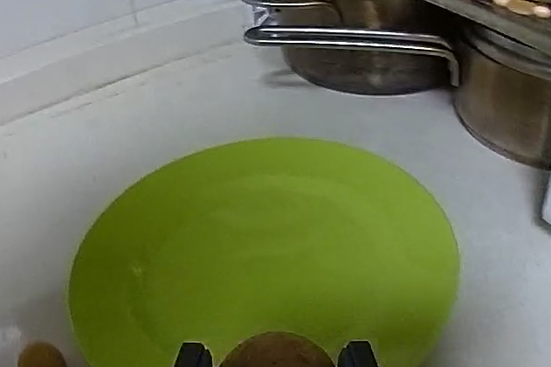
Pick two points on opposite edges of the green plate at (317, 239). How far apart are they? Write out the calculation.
Actual size ~ 22.1 cm
Opposite edges: (70, 278), (458, 252)
Size in the image = sqrt((458 - 70)**2 + (278 - 252)**2) = 389 px
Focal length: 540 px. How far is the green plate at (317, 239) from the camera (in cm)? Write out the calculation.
Distance from the camera = focal length * actual size / size in the image = 540 * 22.1 / 389 = 30.7 cm
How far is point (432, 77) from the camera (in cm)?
44.8
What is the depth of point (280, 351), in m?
0.11
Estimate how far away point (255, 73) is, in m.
0.51
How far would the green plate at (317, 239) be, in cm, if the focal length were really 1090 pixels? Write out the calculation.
Distance from the camera = focal length * actual size / size in the image = 1090 * 22.1 / 389 = 61.9 cm
